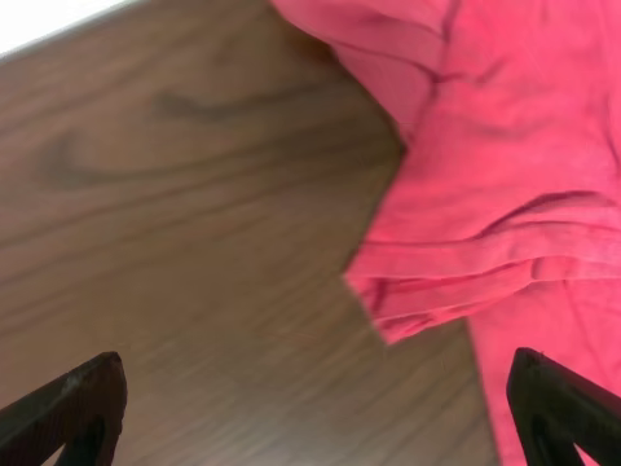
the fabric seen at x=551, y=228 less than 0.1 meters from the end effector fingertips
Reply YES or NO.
NO
